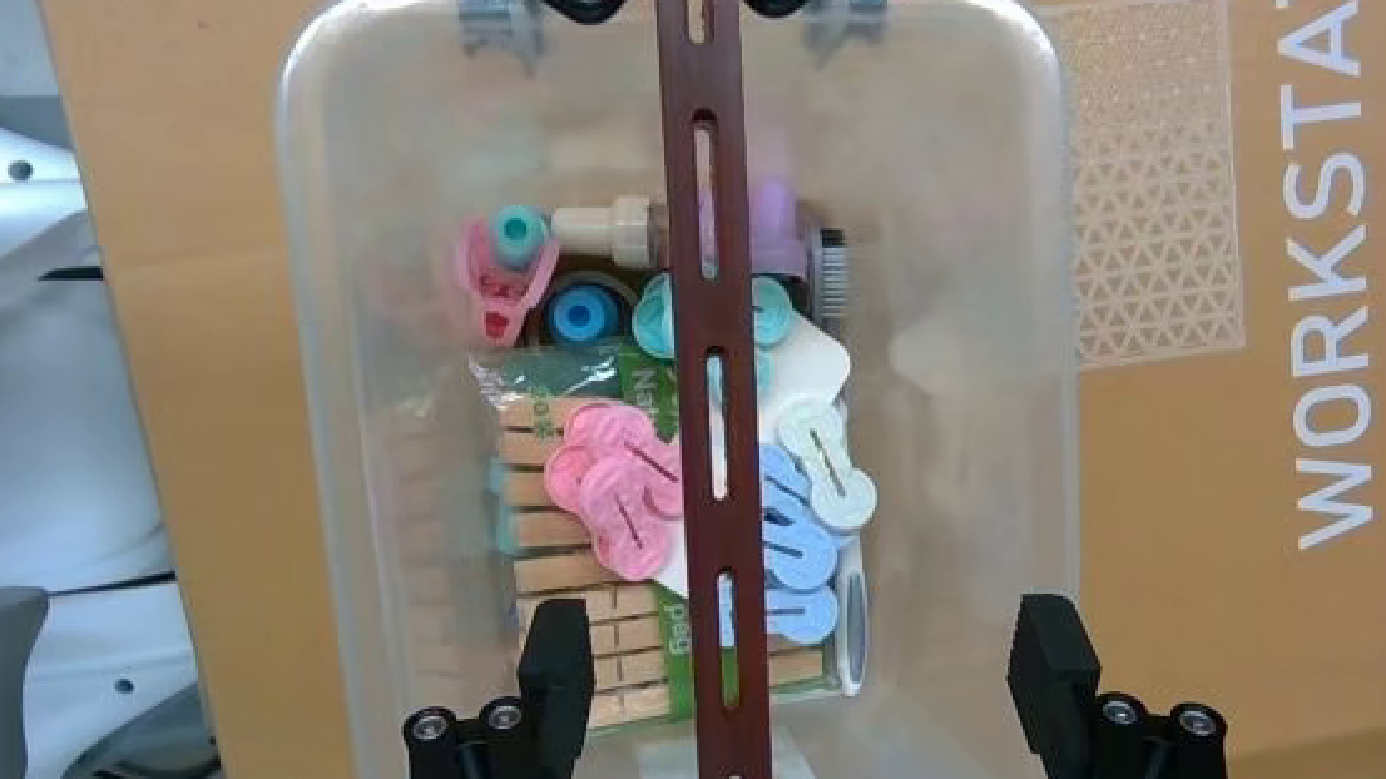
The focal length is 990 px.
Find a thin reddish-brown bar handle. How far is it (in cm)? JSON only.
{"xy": [703, 88], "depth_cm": 20.6}
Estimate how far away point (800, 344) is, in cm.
37.0
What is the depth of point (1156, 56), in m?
0.405
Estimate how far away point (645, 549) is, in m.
0.350
